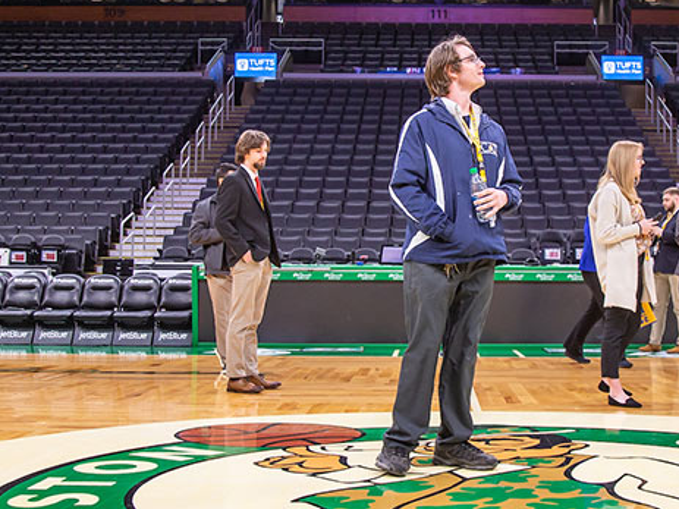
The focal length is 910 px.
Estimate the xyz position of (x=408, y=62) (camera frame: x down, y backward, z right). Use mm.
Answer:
(-4298, -20138, 1551)

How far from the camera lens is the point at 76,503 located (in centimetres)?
267

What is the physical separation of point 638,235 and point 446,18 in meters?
20.5

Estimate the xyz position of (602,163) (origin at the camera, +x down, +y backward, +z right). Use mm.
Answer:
(-1472, -14229, 4245)

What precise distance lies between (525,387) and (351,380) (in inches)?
46.0

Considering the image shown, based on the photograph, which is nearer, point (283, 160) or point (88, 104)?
point (283, 160)

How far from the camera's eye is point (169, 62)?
68.0 ft

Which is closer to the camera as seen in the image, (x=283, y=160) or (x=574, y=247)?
(x=574, y=247)

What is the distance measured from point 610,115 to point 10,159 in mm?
10574

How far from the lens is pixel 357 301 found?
8650mm

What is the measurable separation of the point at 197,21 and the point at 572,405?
21463mm

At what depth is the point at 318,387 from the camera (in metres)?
5.54

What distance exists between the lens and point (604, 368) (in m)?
4.57

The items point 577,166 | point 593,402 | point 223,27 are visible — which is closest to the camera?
point 593,402

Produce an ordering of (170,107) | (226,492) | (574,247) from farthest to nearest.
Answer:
(170,107) → (574,247) → (226,492)

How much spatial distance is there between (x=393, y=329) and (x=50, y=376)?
3.25 metres

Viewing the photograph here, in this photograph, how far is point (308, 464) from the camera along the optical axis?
3.16 m

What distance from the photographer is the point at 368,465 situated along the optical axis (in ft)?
10.2

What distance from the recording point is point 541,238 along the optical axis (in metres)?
11.5

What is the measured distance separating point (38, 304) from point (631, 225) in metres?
6.39

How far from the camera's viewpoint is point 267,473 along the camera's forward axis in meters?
3.01

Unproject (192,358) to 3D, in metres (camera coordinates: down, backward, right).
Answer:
(0.86, -7.83, -1.20)

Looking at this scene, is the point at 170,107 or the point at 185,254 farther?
the point at 170,107
